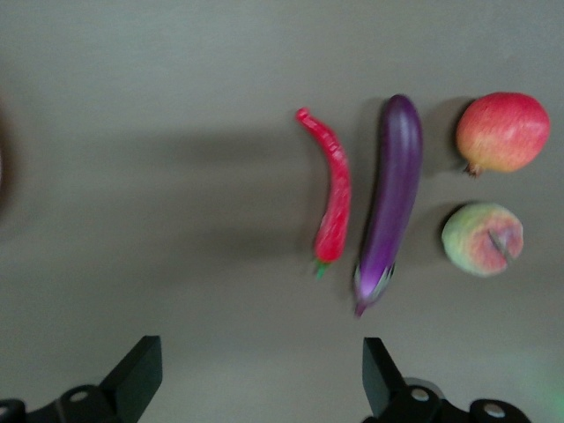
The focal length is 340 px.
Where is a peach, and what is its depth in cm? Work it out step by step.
Location: (482, 233)
Edge pixels: (456, 264), (509, 211)
Span in the image = √((509 − 456)² + (264 − 211)²) = 75 px
Real span ≈ 8.0 cm
Depth = focal length × real span / span in the image = 340 × 8.0 / 75 = 36.3 cm
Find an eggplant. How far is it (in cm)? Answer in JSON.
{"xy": [400, 160], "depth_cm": 32.9}
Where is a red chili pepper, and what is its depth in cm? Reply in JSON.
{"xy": [331, 233], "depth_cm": 34.8}
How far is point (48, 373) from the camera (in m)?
0.369
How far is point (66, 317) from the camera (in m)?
0.351
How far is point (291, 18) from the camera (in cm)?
29.9
